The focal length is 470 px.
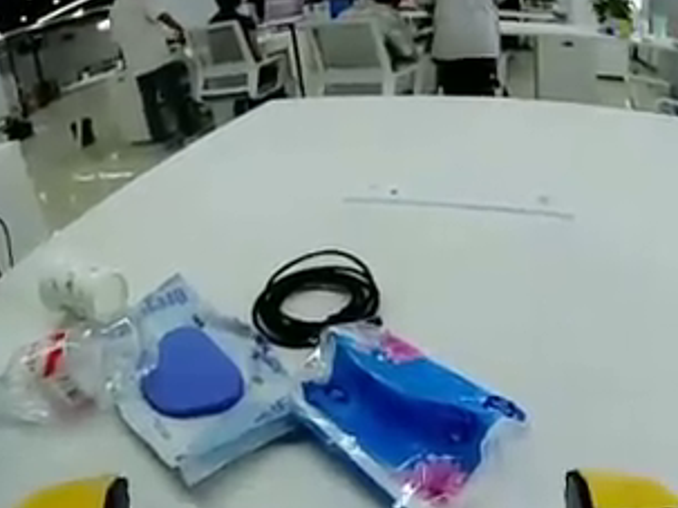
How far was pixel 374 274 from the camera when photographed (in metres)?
0.457

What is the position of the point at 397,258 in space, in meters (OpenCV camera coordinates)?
(0.059, 0.004, 0.478)

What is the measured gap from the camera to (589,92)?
2675 millimetres

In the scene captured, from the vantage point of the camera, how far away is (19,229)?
182.2cm

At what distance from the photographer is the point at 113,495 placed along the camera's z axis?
0.087 metres

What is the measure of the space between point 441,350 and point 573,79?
298.9 centimetres

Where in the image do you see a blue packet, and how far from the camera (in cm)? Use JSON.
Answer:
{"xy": [403, 415], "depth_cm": 27.4}

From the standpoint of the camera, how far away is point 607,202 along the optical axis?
53.4 centimetres

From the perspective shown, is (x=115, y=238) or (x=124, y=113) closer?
(x=115, y=238)

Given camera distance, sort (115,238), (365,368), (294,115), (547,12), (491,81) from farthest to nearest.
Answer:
1. (547,12)
2. (491,81)
3. (294,115)
4. (115,238)
5. (365,368)

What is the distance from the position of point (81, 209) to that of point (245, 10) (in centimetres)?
178.4

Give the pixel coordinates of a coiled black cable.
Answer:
[318,294]

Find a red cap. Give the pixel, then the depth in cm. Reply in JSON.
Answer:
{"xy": [52, 370], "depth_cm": 30.8}

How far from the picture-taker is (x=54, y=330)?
1.445 feet

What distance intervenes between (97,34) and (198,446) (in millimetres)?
6524

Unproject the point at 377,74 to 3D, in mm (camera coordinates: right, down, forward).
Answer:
(203, -974, 2438)

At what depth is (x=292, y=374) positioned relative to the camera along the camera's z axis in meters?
0.346

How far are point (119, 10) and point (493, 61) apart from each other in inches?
103.05

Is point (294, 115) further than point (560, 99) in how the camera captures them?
No

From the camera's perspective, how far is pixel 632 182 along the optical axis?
580 mm
